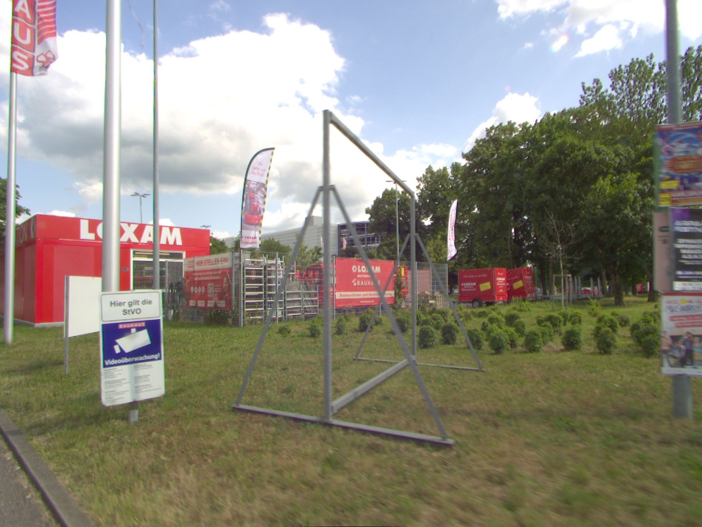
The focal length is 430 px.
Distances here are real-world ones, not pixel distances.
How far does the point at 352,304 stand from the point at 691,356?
40.6 ft

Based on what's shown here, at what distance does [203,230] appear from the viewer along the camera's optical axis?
18106 mm

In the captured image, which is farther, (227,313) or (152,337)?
(227,313)

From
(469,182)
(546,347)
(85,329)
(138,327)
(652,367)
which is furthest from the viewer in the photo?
(469,182)

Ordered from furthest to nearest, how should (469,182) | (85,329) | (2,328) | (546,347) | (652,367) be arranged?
(469,182), (2,328), (546,347), (85,329), (652,367)

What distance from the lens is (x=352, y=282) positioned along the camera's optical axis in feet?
53.8

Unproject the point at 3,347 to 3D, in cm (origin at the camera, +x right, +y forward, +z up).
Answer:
(-815, 1002, -189)

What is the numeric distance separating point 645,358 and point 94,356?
1065 centimetres

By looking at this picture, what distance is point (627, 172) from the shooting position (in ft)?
94.6

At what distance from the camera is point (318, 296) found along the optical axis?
50.8ft

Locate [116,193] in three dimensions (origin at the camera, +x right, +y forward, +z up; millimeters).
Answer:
(-2855, 5240, 816)

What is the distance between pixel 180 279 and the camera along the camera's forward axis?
15.9 metres

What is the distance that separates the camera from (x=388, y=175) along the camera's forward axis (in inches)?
252

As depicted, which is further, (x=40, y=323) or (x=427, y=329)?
(x=40, y=323)

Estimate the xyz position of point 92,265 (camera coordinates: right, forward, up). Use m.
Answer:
(-9.12, 15.14, -0.07)

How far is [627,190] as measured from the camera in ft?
83.2

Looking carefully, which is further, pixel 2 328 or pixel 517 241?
pixel 517 241

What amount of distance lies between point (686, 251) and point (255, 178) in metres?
11.2

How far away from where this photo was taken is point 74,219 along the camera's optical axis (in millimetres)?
14798

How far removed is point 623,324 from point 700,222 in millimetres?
10240

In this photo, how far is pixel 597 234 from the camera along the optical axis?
99.5ft

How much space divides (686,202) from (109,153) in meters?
6.50

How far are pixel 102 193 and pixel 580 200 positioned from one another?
2922cm
